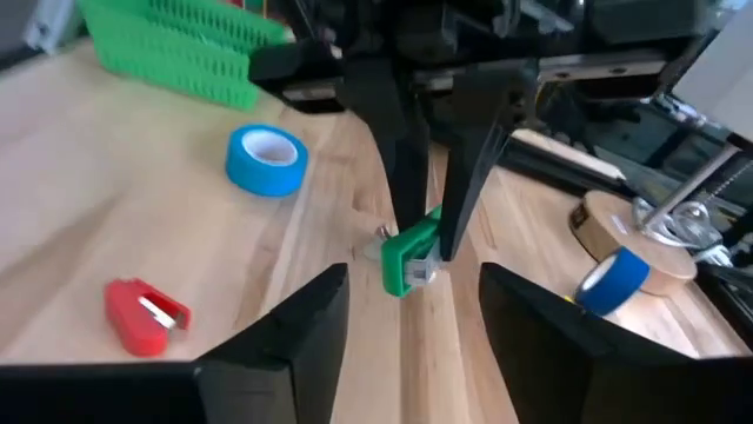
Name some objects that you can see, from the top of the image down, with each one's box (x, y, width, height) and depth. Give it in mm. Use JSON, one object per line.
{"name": "green plastic basket", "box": [79, 0, 207, 110], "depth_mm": 320}
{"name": "blue tape roll", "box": [226, 125, 82, 72], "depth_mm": 309}
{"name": "brown tape roll", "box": [569, 191, 128, 105], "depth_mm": 421}
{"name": "blue tape roll", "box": [574, 247, 75, 69], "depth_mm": 311}
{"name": "red stapler", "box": [105, 279, 86, 78], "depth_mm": 175}

